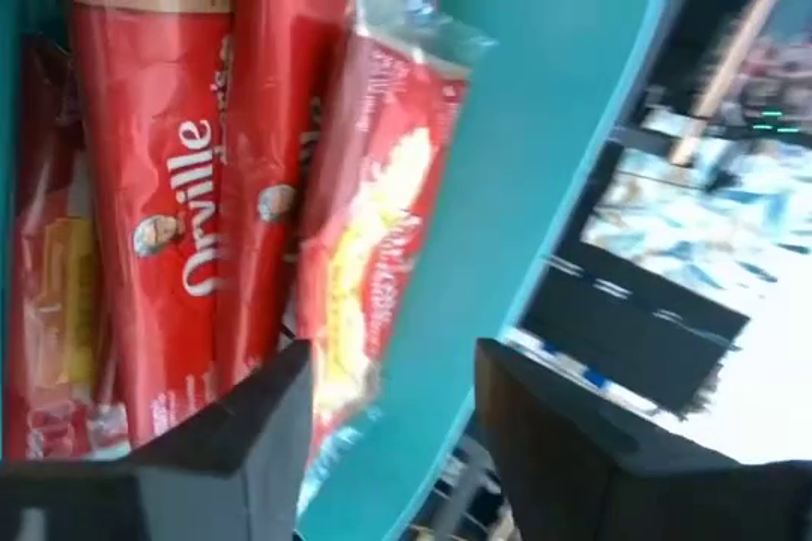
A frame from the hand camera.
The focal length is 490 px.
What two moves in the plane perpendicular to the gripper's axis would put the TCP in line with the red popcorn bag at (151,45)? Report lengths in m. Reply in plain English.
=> To center the red popcorn bag at (151,45) on the tool axis, the gripper moves 0.053 m left and 0.065 m up.
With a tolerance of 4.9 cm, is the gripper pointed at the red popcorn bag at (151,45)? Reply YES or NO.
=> NO
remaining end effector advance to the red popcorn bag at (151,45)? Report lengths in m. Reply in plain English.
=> Measured along the approach axis, the fingertips are short of the red popcorn bag at (151,45) by 0.016 m.
